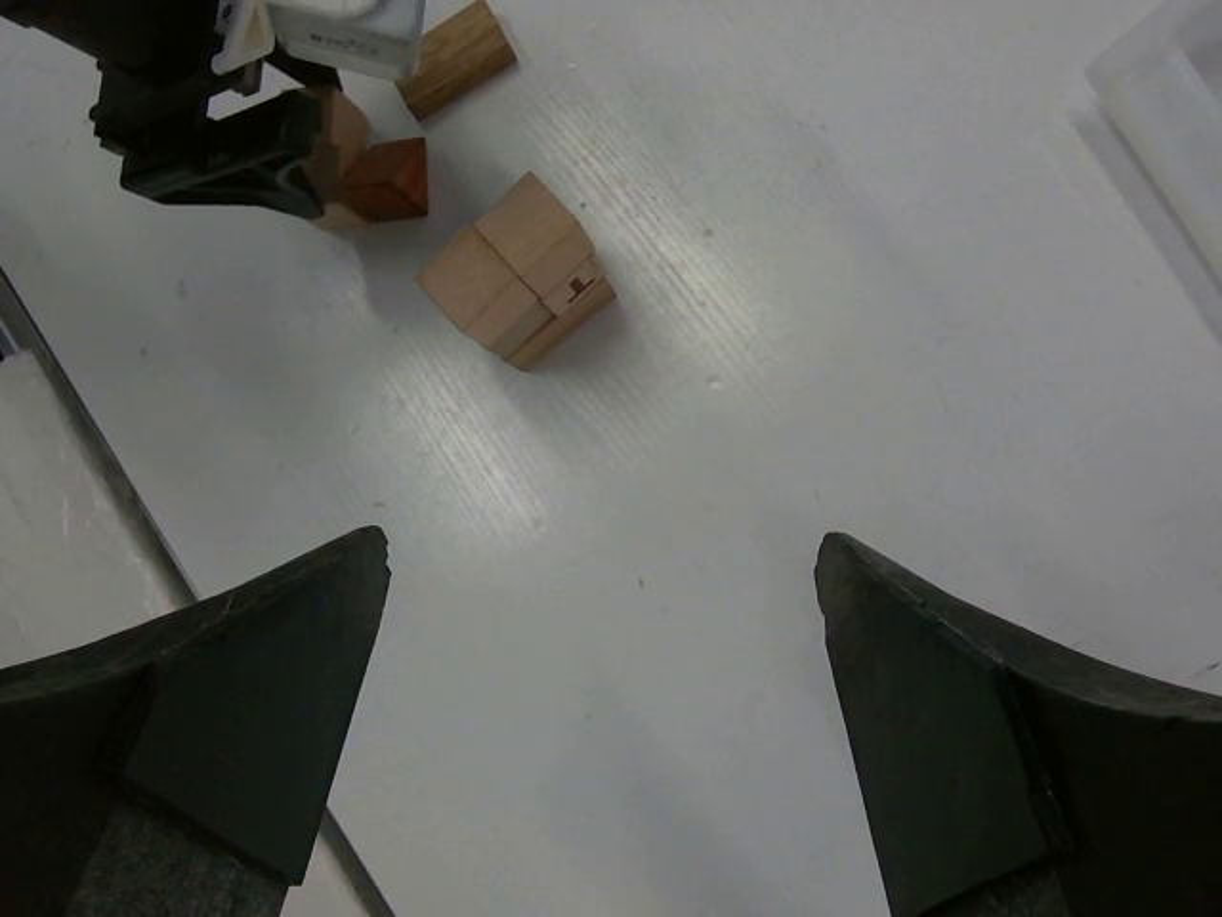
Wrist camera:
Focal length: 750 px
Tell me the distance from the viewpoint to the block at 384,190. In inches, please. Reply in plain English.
The distance between the lens and the block at 384,190 is 13.7 in.
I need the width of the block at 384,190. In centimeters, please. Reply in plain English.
Side to side, the width of the block at 384,190 is about 4.0 cm.
